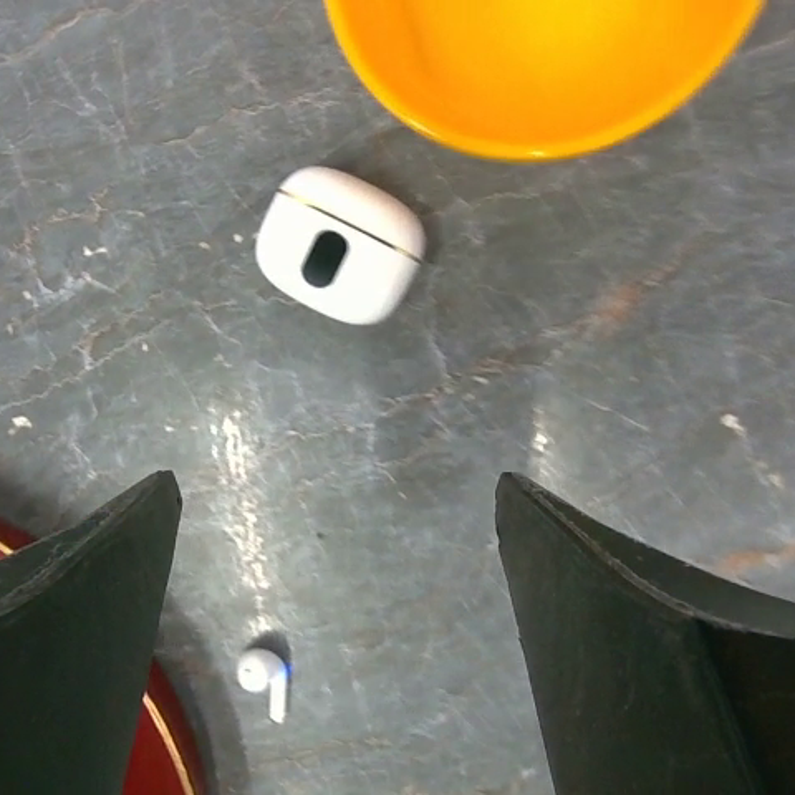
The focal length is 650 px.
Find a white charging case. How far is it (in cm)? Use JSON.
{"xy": [338, 244], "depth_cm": 20.9}
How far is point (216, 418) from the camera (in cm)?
24.8
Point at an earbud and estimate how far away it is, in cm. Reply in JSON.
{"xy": [260, 669], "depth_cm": 24.4}
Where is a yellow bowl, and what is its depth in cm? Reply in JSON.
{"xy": [497, 78], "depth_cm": 20.5}
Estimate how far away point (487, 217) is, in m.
0.224
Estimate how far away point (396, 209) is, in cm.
20.9
